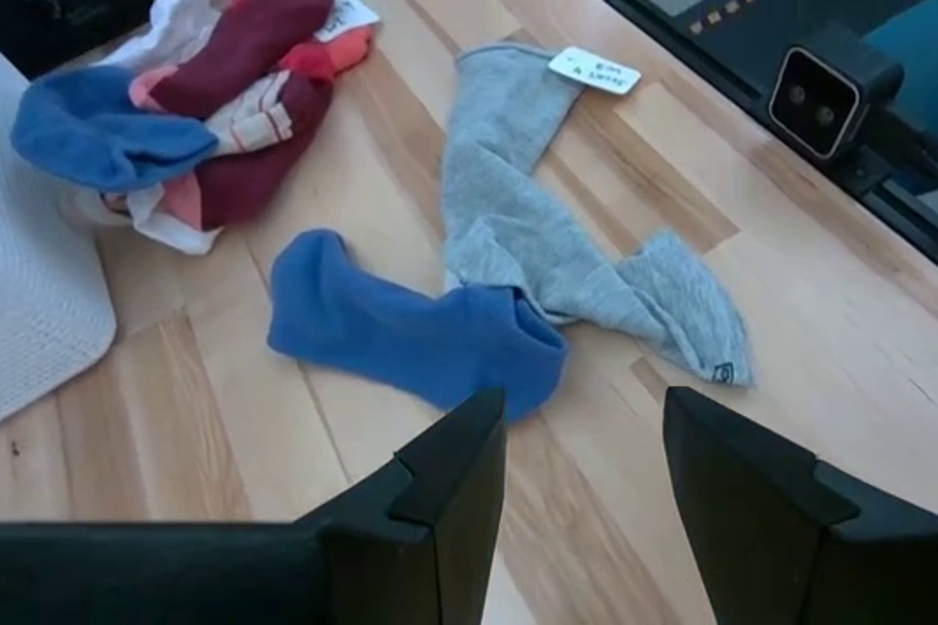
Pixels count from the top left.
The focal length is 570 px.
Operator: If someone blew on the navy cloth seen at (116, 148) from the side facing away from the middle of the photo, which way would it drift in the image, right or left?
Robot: right
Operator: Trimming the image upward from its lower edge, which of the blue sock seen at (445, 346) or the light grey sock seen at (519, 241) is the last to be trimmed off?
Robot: the light grey sock
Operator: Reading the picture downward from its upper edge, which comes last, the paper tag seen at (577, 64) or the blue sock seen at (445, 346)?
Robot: the blue sock
